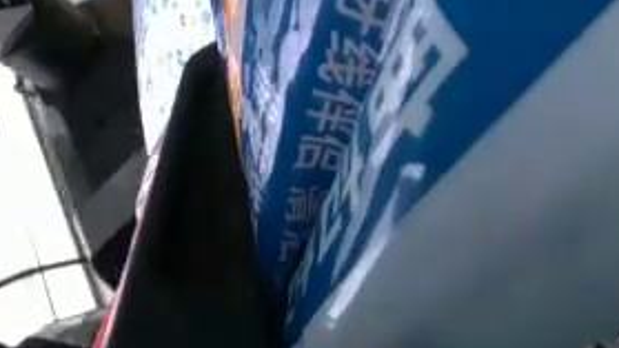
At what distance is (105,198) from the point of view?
0.611 m

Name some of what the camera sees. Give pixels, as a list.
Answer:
- pouch (544,45)

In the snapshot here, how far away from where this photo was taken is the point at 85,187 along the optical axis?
24.87 inches

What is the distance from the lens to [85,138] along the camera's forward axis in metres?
0.650

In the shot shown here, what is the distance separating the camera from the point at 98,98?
645 millimetres

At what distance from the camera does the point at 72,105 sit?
2.168 ft

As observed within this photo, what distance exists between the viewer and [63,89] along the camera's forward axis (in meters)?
0.661

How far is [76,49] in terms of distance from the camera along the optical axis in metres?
0.644
